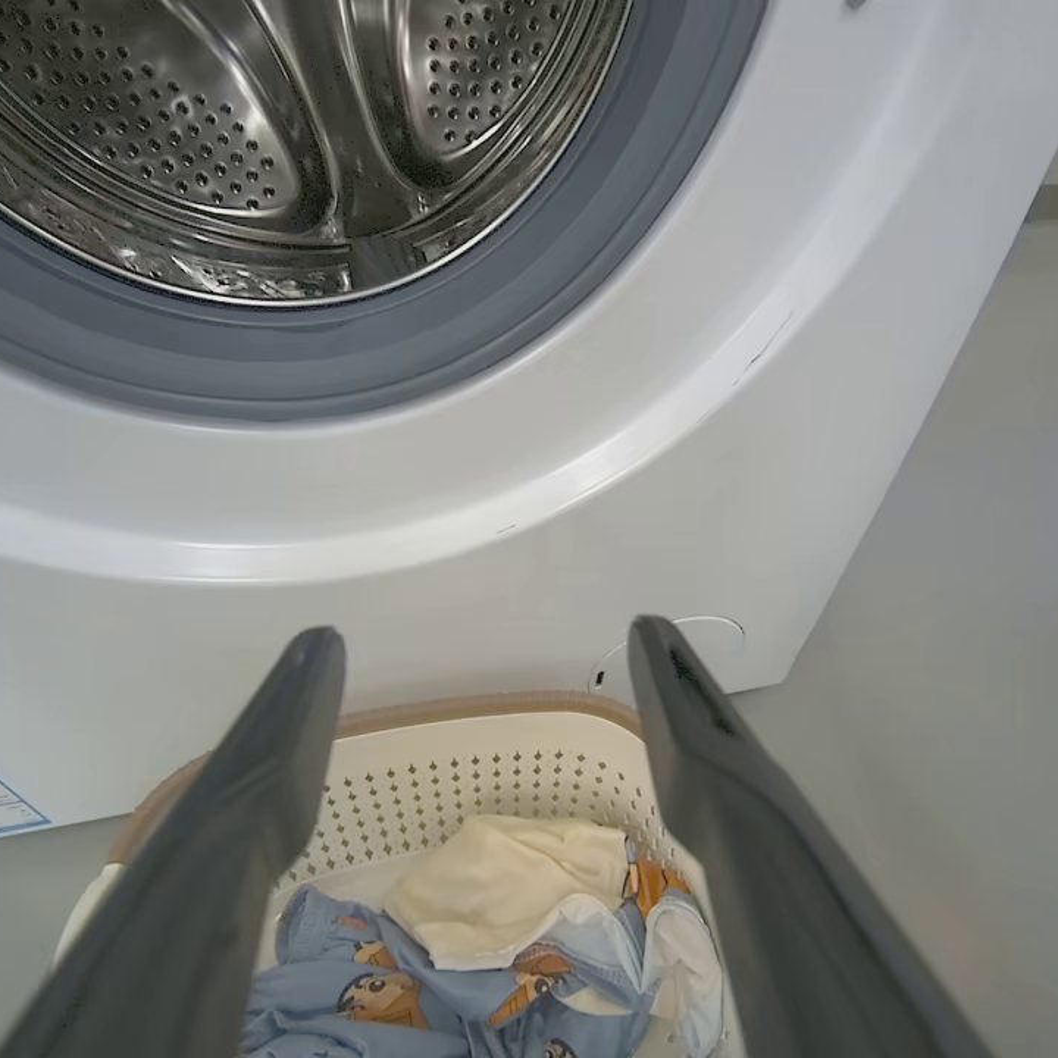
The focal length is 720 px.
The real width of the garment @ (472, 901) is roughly 7 cm.
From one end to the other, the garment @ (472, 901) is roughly 12 cm.
